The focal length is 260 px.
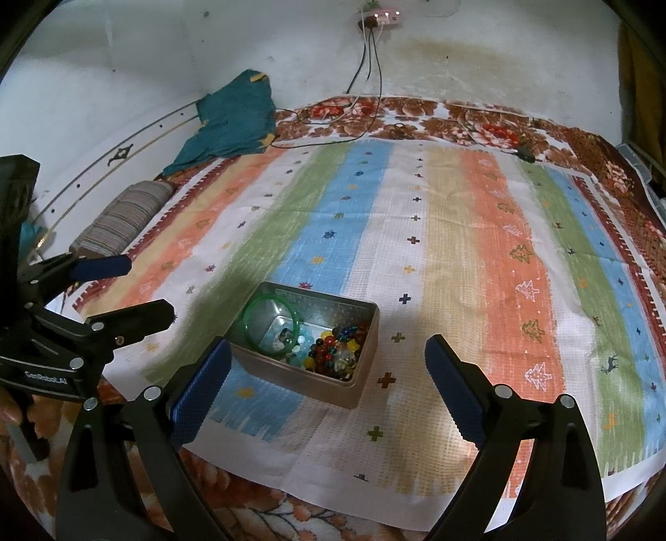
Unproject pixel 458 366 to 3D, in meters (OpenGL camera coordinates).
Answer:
(0.048, -0.036, -0.084)

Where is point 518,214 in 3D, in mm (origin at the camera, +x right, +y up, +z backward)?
(368, 114, -402)

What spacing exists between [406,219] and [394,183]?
13.6 cm

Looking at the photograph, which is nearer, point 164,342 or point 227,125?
point 164,342

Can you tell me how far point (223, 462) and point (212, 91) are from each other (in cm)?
153.8

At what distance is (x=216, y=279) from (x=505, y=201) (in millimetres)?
579

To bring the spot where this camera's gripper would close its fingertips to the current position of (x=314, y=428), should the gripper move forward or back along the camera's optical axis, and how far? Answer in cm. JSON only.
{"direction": "forward", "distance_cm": 8.2}

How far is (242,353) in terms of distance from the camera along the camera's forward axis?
0.236m

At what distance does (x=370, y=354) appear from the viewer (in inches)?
9.68

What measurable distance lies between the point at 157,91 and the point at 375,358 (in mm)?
1386

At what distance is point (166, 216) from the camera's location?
24.31 inches

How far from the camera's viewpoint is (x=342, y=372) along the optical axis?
266 mm

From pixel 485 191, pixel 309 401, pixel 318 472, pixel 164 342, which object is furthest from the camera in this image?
pixel 485 191

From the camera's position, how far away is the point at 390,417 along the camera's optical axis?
0.217 metres

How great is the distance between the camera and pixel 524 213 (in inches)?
15.91

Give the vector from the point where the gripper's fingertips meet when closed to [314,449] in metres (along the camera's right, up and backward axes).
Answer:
(-0.017, -0.118, -0.054)

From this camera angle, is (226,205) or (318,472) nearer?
(318,472)

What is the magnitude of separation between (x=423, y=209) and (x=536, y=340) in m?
0.299

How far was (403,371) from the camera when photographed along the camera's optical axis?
253 mm

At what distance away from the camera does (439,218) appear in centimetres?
42.0

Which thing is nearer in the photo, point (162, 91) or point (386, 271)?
point (386, 271)

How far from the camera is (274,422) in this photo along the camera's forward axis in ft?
0.695

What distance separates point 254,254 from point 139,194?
57.8cm

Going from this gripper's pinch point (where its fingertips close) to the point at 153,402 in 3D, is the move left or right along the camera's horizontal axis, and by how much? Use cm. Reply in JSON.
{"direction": "left", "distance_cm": 5.9}

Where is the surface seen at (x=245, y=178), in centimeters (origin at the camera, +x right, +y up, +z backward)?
(-24.4, 26.3, -66.0)

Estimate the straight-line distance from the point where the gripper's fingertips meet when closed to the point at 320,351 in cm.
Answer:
17.1

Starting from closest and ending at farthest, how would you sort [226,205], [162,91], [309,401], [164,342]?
[309,401], [164,342], [226,205], [162,91]
